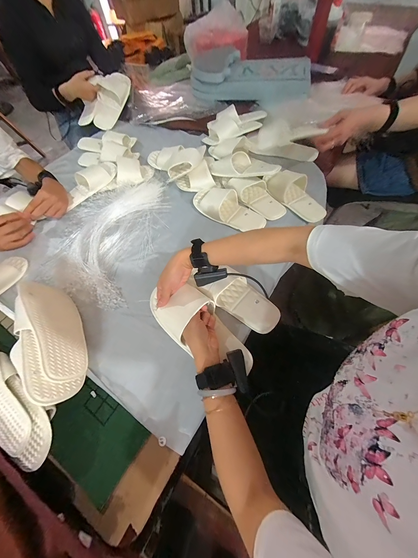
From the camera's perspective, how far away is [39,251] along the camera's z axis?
0.60 metres

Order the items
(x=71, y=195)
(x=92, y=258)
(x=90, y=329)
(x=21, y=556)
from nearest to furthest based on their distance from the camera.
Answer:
(x=21, y=556) → (x=90, y=329) → (x=92, y=258) → (x=71, y=195)

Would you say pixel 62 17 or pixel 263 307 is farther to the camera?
pixel 62 17

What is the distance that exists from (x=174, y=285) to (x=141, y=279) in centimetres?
15.3

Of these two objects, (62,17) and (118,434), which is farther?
(62,17)

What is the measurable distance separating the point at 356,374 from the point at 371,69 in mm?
1702

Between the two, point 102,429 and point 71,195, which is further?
point 71,195

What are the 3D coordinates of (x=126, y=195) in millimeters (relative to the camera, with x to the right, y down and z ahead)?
(-265, -268, 660)

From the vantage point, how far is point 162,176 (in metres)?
0.72

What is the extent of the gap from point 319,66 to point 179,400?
165.2 centimetres

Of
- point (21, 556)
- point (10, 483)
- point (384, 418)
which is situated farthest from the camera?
point (10, 483)

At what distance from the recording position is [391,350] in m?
0.22

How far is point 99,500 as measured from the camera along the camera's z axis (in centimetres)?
33.8

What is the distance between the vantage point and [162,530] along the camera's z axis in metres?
0.46

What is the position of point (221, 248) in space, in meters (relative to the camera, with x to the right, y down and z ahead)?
(0.023, -0.055, 0.376)

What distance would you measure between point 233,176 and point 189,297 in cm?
42.2

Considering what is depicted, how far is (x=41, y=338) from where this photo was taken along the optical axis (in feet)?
1.24

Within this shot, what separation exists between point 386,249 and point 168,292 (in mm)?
353

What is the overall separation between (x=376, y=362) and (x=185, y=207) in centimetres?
57.5

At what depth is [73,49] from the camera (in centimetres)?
99.2

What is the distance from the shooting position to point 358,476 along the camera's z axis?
185 millimetres

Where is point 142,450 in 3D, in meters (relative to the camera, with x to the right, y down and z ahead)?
(-0.119, 0.307, 0.367)

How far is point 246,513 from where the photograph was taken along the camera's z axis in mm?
251
